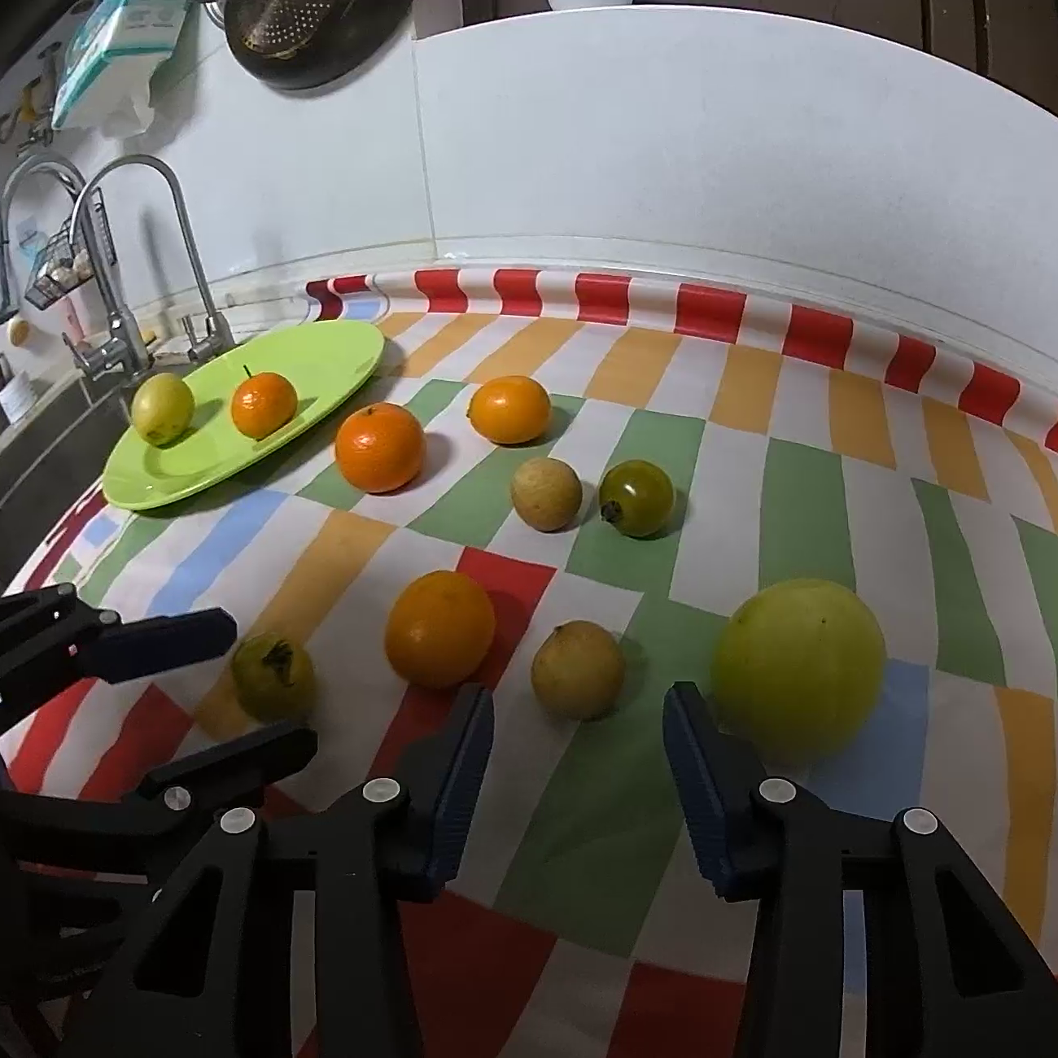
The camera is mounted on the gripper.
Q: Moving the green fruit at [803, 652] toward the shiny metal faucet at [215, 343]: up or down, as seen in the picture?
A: up
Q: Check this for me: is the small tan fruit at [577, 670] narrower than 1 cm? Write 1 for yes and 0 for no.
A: 0
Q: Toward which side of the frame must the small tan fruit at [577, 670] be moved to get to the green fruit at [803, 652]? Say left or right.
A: right
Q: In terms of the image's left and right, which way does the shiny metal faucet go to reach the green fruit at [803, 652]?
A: right
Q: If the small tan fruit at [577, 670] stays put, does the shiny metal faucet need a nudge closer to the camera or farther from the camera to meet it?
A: closer
